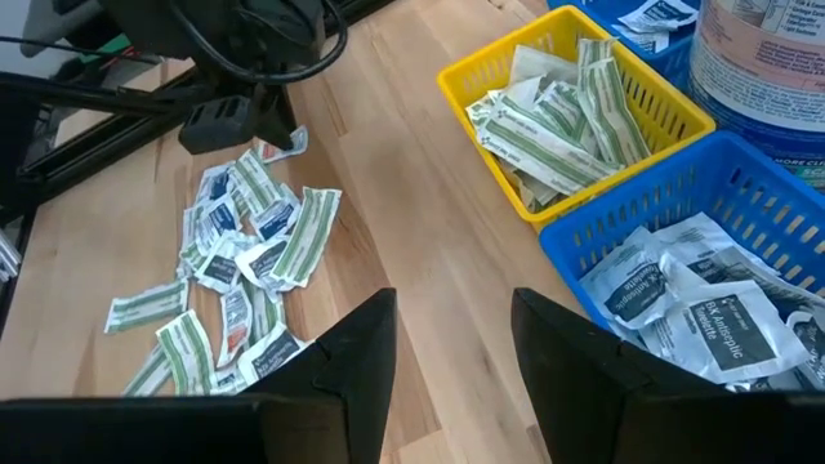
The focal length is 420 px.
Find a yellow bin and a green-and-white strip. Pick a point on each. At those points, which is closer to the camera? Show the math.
Yellow bin: at (674, 123), depth ≈ 24.2 cm
Green-and-white strip: at (299, 259), depth ≈ 33.7 cm
Compare the depths: 24.2 < 33.7
Answer: yellow bin
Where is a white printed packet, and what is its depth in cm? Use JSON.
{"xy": [632, 284], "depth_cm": 22.7}
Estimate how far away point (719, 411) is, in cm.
4.2
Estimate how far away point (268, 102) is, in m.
0.338
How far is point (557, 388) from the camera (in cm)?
7.8
